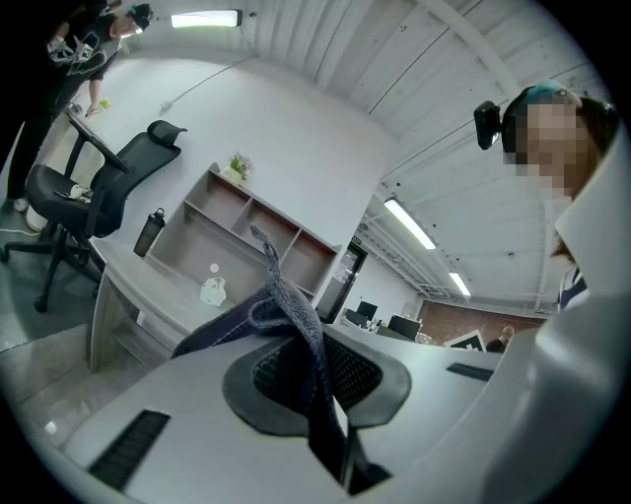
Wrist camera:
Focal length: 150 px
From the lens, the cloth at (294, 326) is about 0.094 m away.
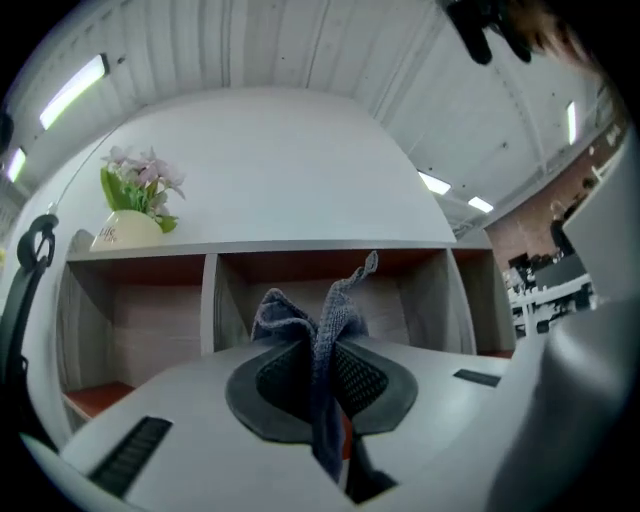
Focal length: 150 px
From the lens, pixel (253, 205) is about 0.293 m away.
